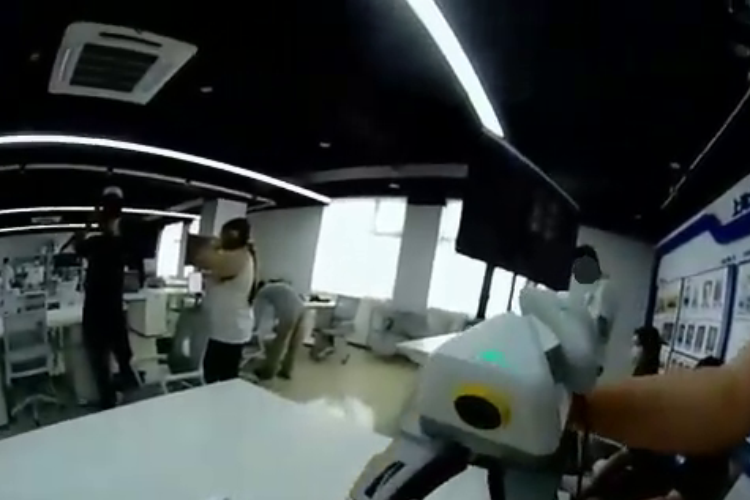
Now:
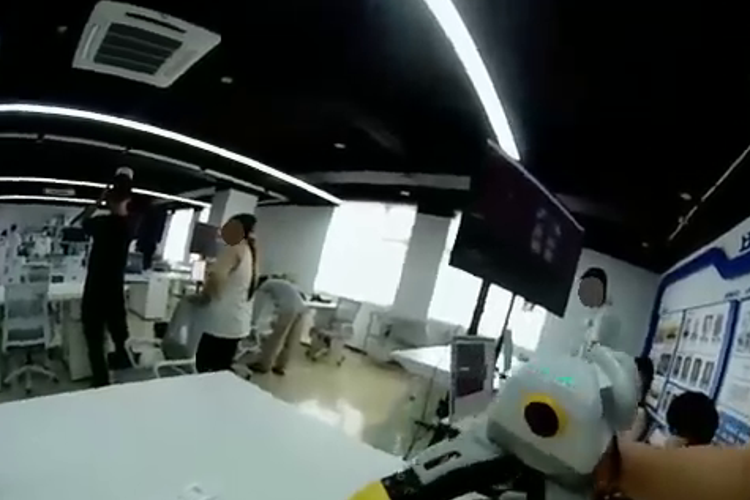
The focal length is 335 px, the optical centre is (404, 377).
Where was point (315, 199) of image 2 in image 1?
[303, 200]
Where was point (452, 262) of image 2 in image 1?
[458, 250]
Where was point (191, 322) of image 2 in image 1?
[193, 335]
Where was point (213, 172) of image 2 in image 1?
[200, 184]
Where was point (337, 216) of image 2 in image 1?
[327, 215]
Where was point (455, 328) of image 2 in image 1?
[458, 316]
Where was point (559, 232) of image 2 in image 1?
[556, 211]
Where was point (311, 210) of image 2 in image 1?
[301, 211]
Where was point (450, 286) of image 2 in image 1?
[449, 274]
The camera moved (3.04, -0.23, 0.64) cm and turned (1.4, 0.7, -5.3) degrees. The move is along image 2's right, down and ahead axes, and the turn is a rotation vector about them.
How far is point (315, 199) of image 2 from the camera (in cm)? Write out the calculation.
In image 1: (303, 200)
Lens distortion: too large to triangulate
Depth ≈ 536.9 cm
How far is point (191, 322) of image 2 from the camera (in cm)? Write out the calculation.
In image 1: (193, 335)
Lens distortion: too large to triangulate
Depth ≈ 181.1 cm
